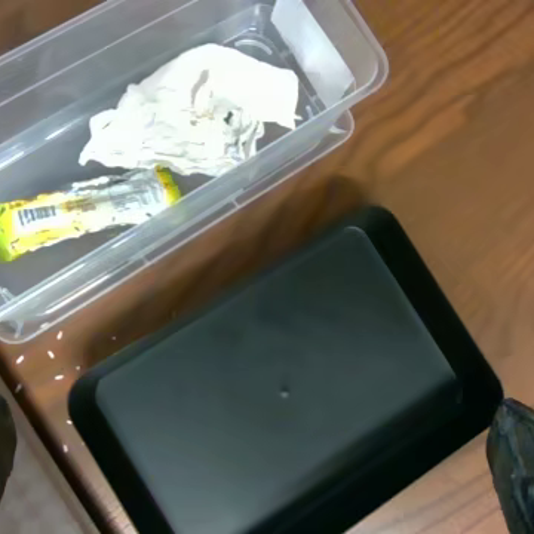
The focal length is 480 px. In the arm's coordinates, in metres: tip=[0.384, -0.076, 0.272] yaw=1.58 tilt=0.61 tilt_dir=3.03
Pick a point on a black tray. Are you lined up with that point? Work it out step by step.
Black tray: pixel (273, 413)
Going straight down, the gripper lands at: (216, 373)
Error right in the image ≈ 0.044 m
Error up in the image ≈ -0.029 m
Image right, in the arm's axes = (cos(yaw), sin(yaw)) = (cos(1.58), sin(1.58)) = (-0.009, 1.000)
Image up, in the arm's axes = (-sin(yaw), cos(yaw)) = (-1.000, -0.009)
Move = error right * image right + error up * image up = 0.044 * (-0.009, 1.000) + (-0.029) * (-1.000, -0.009) = (0.029, 0.044) m
Target = tip + move = (0.384, -0.076) + (0.029, 0.044) = (0.413, -0.032) m
Length of the move = sqrt(0.029^2 + 0.044^2) = 0.053 m
Lined up (within 0.02 m)? 0.053 >= 0.02, so no
